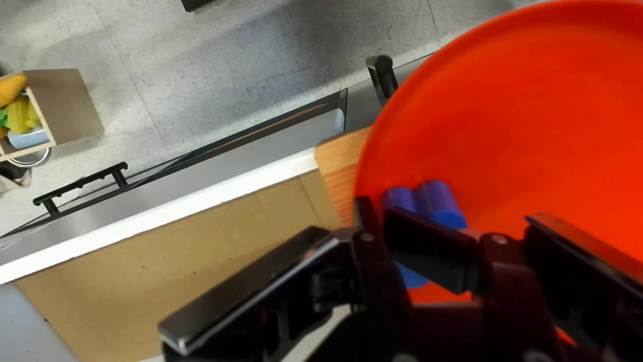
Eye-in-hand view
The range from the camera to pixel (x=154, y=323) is 36.3 centimetres.
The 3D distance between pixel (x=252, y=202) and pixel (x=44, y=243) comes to 15.8 centimetres.
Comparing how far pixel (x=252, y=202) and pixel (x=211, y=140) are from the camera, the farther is pixel (x=211, y=140).
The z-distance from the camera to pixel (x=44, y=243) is 28.0 centimetres.
